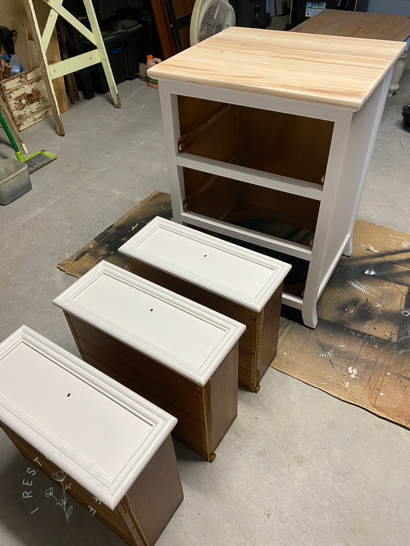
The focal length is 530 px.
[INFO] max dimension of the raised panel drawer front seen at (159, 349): 18.5 inches
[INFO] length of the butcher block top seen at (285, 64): 23.3 inches
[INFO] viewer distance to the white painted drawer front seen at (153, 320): 46.8 inches
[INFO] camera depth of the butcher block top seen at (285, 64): 51.9 inches
